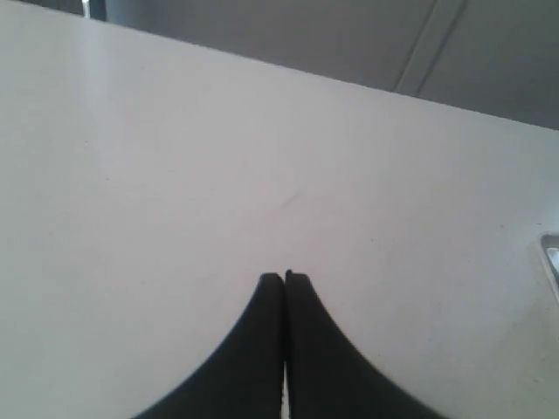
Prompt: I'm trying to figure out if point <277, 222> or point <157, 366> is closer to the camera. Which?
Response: Point <157, 366>.

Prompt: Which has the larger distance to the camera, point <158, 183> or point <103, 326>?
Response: Point <158, 183>.

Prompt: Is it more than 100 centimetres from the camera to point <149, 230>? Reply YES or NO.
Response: NO.

